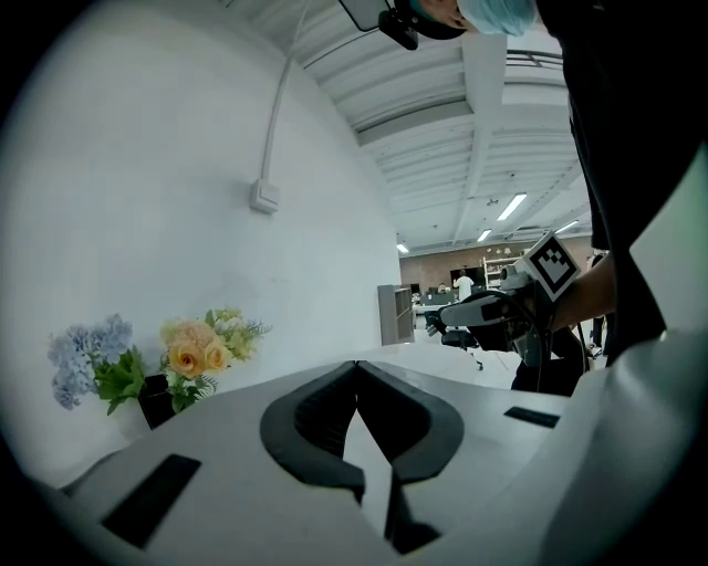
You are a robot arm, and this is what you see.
camera-to-surface at (476, 219) distance (cm) = 376.1
the surface at (466, 213) camera depth (cm) = 339.8
the surface at (351, 352) depth (from camera) (cm) = 92.0
the surface at (480, 299) range from camera (cm) = 18.8
camera range to the surface at (251, 156) (cm) = 44.2
